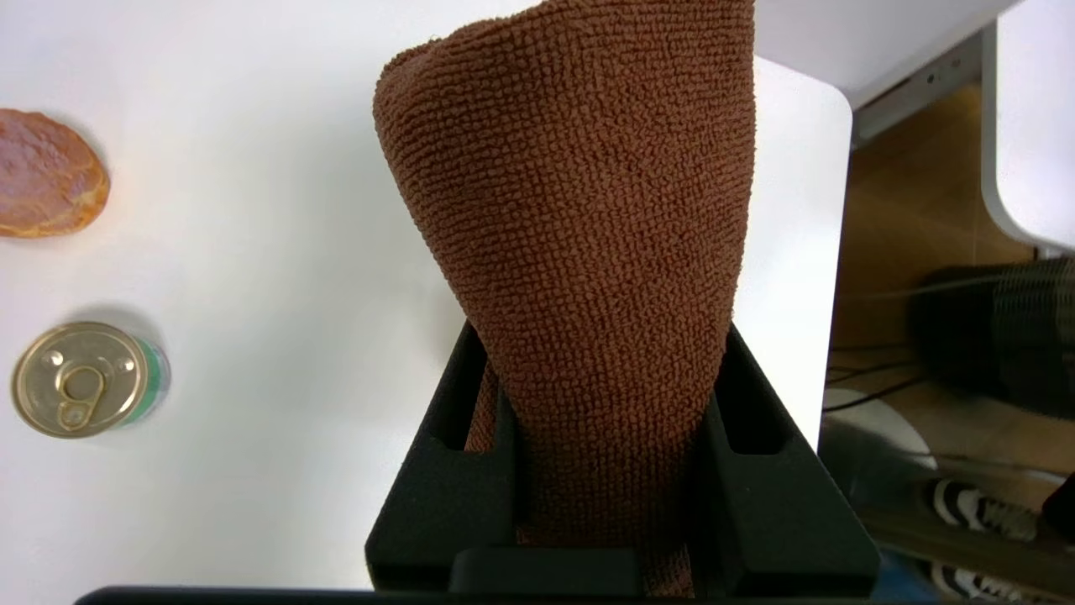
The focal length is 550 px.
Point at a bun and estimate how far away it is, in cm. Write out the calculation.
Pixel: (54, 177)
Edge pixels: (55, 121), (55, 234)
Span in pixels = 234 - 121 = 113 px
Actual span ≈ 6.8 cm
Depth = focal length × actual span / span in pixels = 550 × 6.8 / 113 = 33.1 cm
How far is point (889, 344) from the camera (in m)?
1.36
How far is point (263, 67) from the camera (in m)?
0.40
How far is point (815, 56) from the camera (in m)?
0.49
